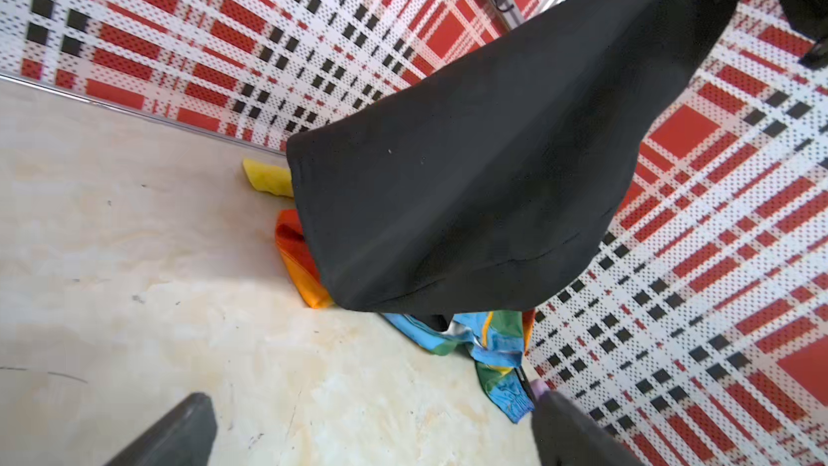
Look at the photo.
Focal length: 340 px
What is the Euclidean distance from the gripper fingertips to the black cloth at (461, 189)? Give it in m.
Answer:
0.19
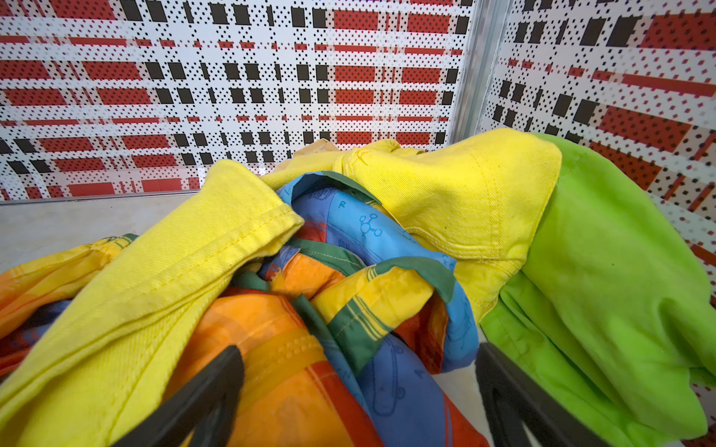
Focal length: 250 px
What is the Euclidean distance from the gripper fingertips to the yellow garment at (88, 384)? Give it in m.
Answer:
0.10
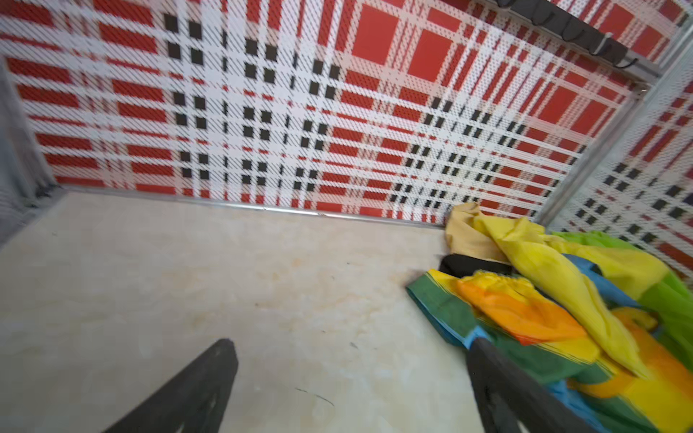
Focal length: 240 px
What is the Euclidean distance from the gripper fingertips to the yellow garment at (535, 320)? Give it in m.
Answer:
0.38
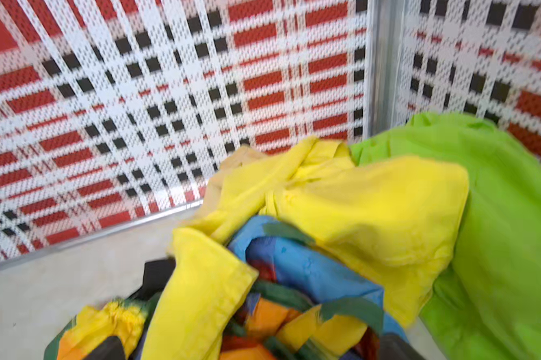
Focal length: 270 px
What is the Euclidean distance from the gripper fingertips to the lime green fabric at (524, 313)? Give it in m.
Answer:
0.21
